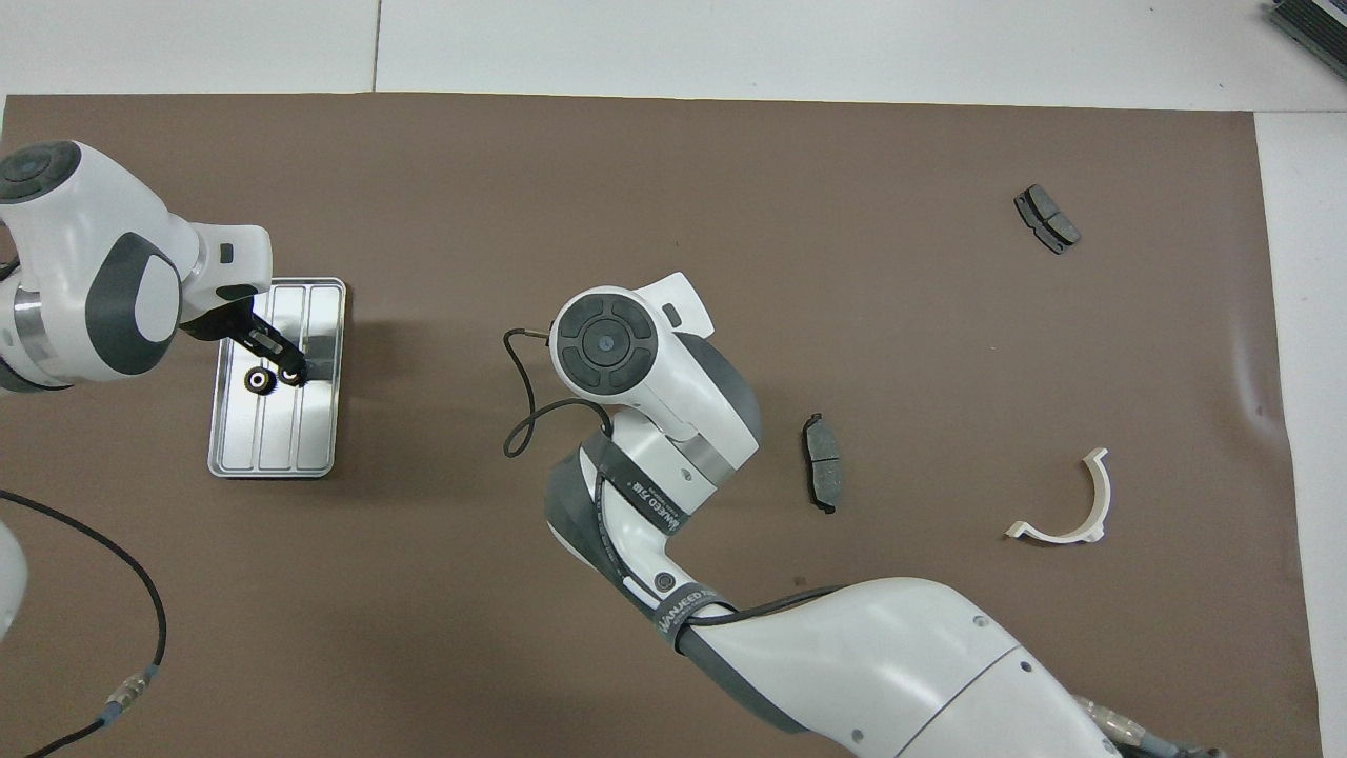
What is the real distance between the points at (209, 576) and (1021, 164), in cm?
110.5
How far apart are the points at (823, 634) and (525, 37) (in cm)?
83.9
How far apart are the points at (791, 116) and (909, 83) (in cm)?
16.4
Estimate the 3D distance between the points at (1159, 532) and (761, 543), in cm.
47.4
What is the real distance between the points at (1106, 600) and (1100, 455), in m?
0.171
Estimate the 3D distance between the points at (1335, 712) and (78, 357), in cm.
130.4
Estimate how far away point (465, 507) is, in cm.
85.8
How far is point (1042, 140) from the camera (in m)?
0.926
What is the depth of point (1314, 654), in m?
0.847
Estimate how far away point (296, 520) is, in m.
0.843
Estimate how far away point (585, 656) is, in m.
0.836
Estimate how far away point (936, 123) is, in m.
0.929
